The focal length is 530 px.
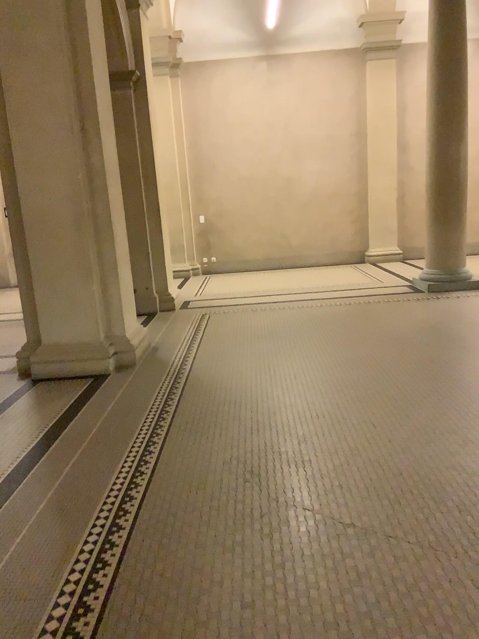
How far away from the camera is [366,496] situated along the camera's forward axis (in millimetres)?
2467

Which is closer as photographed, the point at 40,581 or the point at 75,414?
the point at 40,581

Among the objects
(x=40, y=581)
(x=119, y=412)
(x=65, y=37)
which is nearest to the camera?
(x=40, y=581)

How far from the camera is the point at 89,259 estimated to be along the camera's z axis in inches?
189

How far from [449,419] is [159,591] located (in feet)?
6.71

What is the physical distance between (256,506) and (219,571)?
466mm

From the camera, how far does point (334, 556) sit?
6.79 ft

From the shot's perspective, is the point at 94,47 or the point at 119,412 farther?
the point at 94,47

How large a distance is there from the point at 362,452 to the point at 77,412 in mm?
2046

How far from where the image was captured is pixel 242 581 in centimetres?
197

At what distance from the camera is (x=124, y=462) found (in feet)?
9.78

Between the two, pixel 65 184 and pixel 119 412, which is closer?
pixel 119 412

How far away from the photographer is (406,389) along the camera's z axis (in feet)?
12.3

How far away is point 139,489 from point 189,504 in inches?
12.4

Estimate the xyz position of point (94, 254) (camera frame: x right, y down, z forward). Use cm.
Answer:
(-130, -52, 481)

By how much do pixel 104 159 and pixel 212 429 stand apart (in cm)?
268

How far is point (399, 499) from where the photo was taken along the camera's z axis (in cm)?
242

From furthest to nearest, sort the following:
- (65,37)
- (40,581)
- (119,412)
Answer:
(65,37) → (119,412) → (40,581)

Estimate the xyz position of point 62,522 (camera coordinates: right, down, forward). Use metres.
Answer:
(-0.81, 0.96, 2.44)

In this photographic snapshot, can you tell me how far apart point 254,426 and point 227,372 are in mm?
1125

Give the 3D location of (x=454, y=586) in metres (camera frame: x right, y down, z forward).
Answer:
(0.76, 0.97, 1.88)

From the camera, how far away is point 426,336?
4.90 meters

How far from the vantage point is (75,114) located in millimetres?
4535
